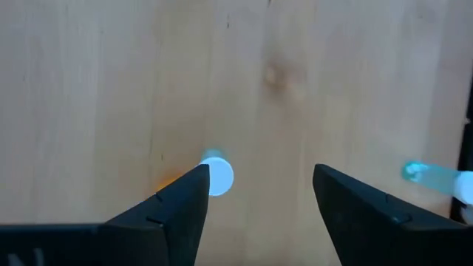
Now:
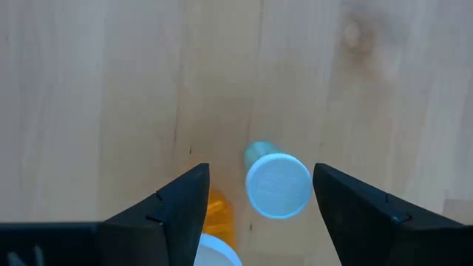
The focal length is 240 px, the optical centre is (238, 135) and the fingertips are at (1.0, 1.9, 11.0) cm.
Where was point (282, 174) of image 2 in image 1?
[214, 169]
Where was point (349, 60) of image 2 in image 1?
[269, 92]
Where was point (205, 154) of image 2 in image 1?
[172, 160]
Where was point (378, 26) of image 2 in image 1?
[288, 69]
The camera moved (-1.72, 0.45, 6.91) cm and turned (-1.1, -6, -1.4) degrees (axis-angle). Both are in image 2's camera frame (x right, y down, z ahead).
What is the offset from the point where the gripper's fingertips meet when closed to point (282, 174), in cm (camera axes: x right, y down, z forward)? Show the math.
Match in image 1: (214, 169)
Lens distortion: small
With the camera's turn undone = (214, 169) rotated by (1.1, 6, 1.4) degrees = (238, 164)
Parallax in x = 238 − 282 = -44 px
Pixels from centre = 238 − 238 = 0 px
Depth = (focal length × move right − pixels from centre × move ahead) ÷ parallax = (240 × (-1.72) − 0 × 6.91) ÷ (-44) = (-412.8 − 0) ÷ (-44) = -412.8 ÷ (-44) = 9.4 cm
Right of the camera = (x − centre x) × depth ÷ focal length = (282 − 238) × 9.4 ÷ 240 = 1.7 cm
Down from the camera = (y − centre y) × depth ÷ focal length = (174 − 135) × 9.4 ÷ 240 = 1.5 cm
Offset = (right, down, depth) − fingertips = (1.7, 1.5, 9.4) − (1.0, 1.9, 11.0) = (0.7, -0.4, -1.6) cm
Would the fingertips close on that exact spot? yes
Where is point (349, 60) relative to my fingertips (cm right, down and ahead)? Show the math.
Match in image 1: (269, 92)
Lens distortion: small
With the camera's turn undone = (269, 92) rotated by (1.1, 6, 1.4) degrees = (296, 87)
Parallax in x = 296 − 349 = -53 px
Pixels from centre = 296 − 238 = 58 px
Depth = (focal length × move right − pixels from centre × move ahead) ÷ parallax = (240 × (-1.72) − 58 × 6.91) ÷ (-53) = (-412.8 − 400.78) ÷ (-53) = -813.58 ÷ (-53) = 15.4 cm
Right of the camera = (x − centre x) × depth ÷ focal length = (349 − 238) × 15.4 ÷ 240 = 7.1 cm
Down from the camera = (y − centre y) × depth ÷ focal length = (60 − 135) × 15.4 ÷ 240 = -4.8 cm
Offset = (right, down, depth) − fingertips = (7.1, -4.8, 15.4) − (1.0, 1.9, 11.0) = (6.1, -6.7, 4.4) cm
Would the fingertips close on that exact spot? no
